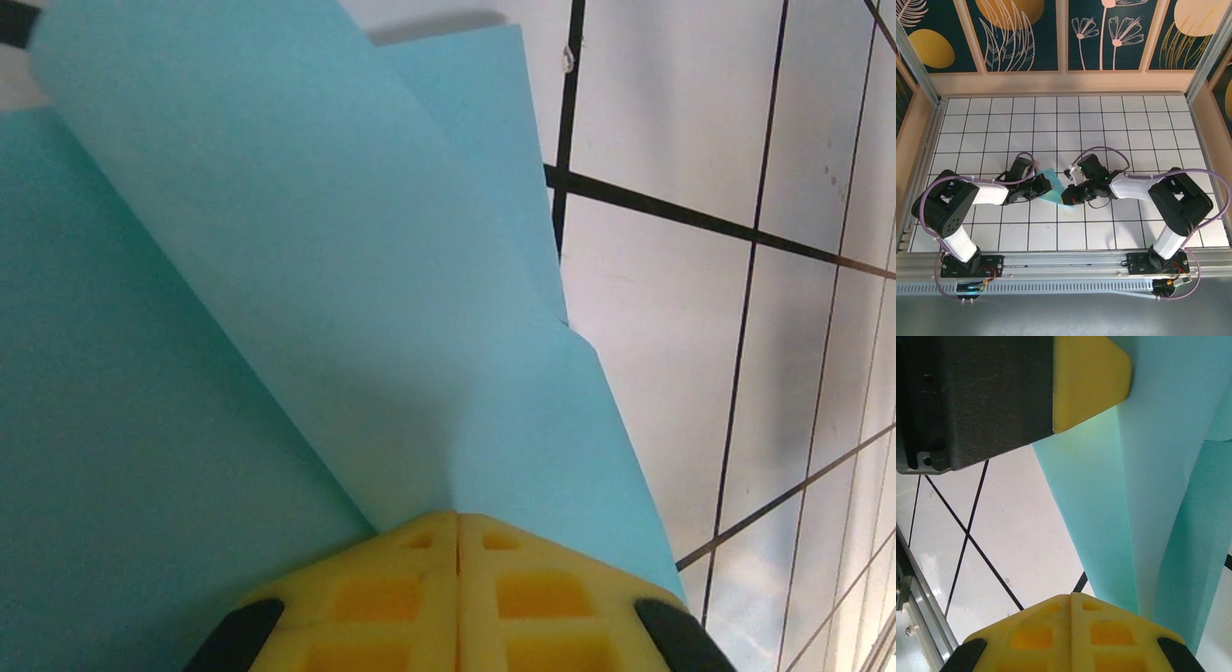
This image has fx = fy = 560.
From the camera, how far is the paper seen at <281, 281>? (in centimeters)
6.6 cm.

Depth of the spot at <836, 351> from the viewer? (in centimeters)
25.6 cm.

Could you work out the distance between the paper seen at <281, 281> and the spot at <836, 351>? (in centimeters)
27.7 cm.

